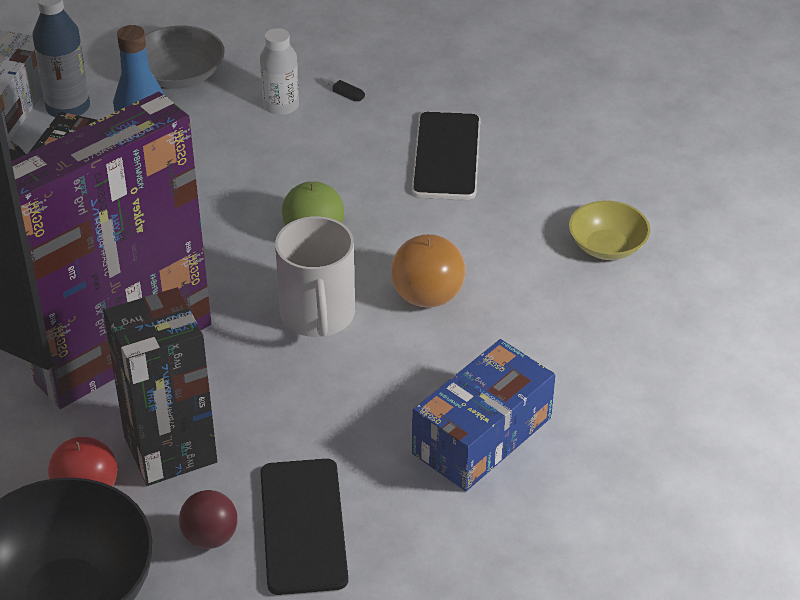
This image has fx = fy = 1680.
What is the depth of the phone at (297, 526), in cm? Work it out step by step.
Real size ≈ 7.6 cm
Opposite edges: (264, 529), (342, 523)
Apparent size = √((342 - 264)² + (529 - 523)²) = 78 px
Distance = focal length × real size / apparent size = 1680 × 7.6 / 78 = 163.7 cm
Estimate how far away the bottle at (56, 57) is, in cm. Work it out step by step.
Real size ≈ 5.5 cm
Opposite edges: (37, 61), (82, 54)
Apparent size = √((82 - 37)² + (61 - 54)²) = 46 px
Distance = focal length × real size / apparent size = 1680 × 5.5 / 46 = 200.9 cm
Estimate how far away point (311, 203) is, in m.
1.912
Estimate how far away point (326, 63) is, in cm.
220.9
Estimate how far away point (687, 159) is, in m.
2.069
